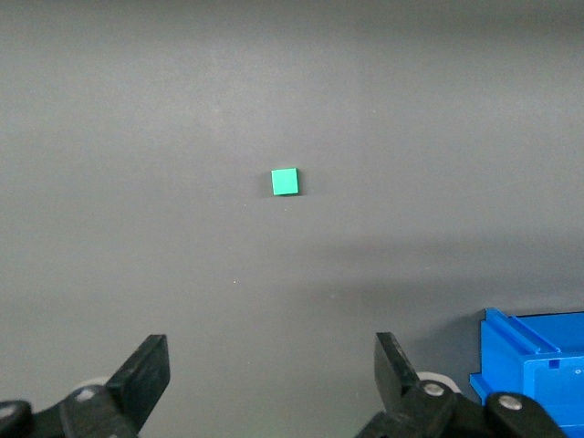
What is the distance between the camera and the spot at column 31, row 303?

58.9 cm

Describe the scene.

A small green cube sits alone on a plain grey surface. Two black gripper fingers reach in from the bottom edge, and part of a blue plastic container shows at the lower right.

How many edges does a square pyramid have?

A square pyramid has eight edges.

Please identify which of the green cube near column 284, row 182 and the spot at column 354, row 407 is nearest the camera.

the green cube near column 284, row 182

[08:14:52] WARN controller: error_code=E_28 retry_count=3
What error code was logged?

The logged error code is E_28.

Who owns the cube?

The photo can't tell that.

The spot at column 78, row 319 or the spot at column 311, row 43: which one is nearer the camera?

the spot at column 311, row 43

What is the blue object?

It is a plastic bin or box, only partly in view.

